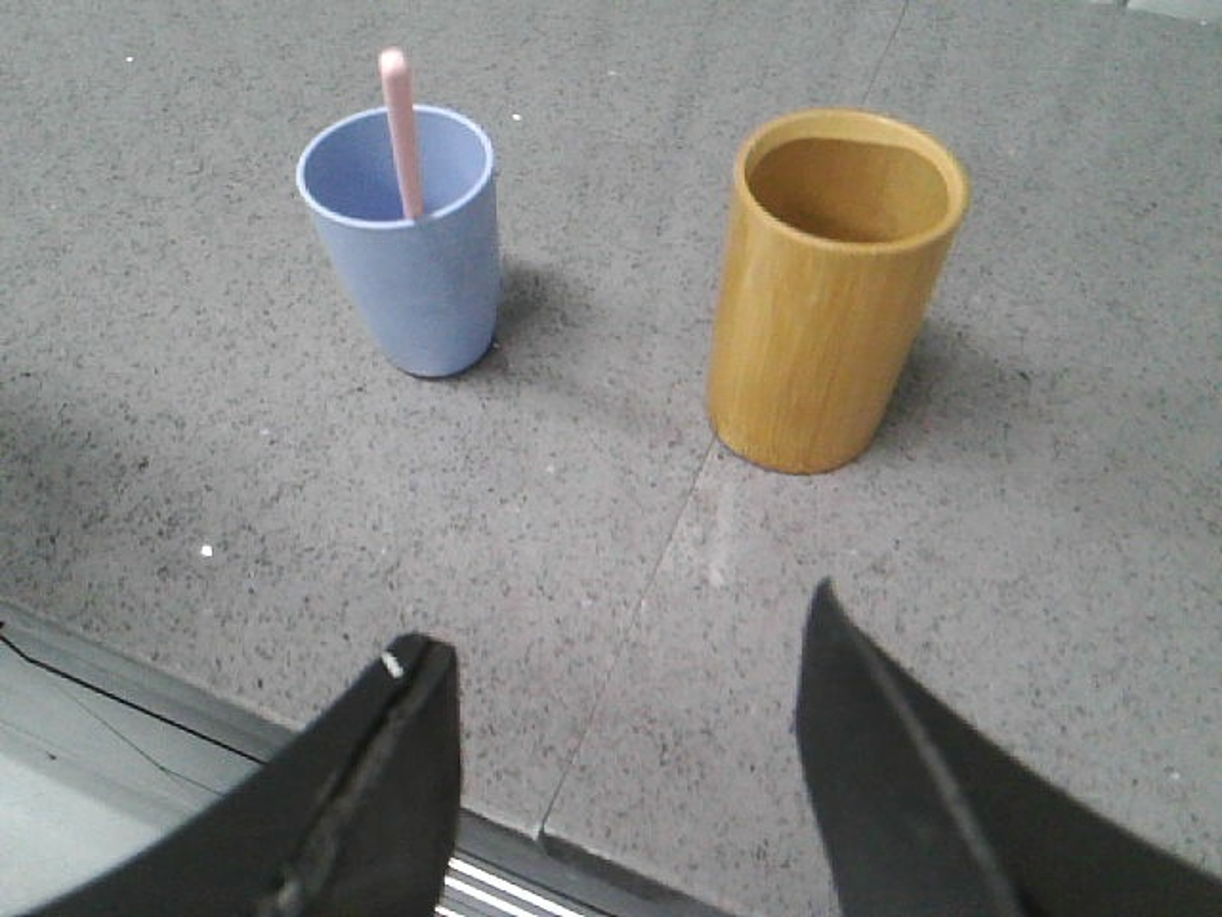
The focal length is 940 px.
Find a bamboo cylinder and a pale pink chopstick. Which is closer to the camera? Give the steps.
Bamboo cylinder: pixel (850, 199), depth ≈ 37.8 cm
Pale pink chopstick: pixel (392, 65), depth ≈ 25.8 cm
Comparison: 25.8 < 37.8
Answer: pale pink chopstick
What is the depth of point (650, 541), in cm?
39.5
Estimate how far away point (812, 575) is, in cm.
38.5
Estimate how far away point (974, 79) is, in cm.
59.6
